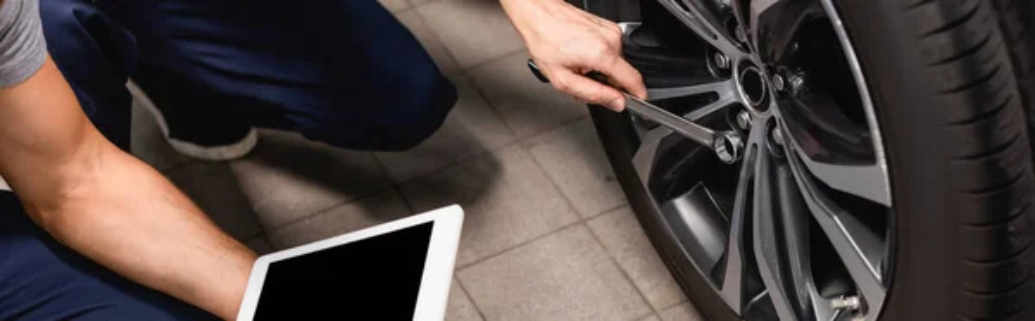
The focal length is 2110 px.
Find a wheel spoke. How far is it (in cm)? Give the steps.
Location: (737, 226)
Endpoints: (730, 306), (754, 130)
Size in pixels = √((754 - 730)² + (306 - 130)²) = 178 px
Physical size ≈ 18.0 cm
Distance from the camera = focal length · physical size / size in pixels = 2110 · 18.0 / 178 = 213.4 cm
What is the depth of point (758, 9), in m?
1.92
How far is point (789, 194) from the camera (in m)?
2.05
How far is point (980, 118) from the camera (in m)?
1.77
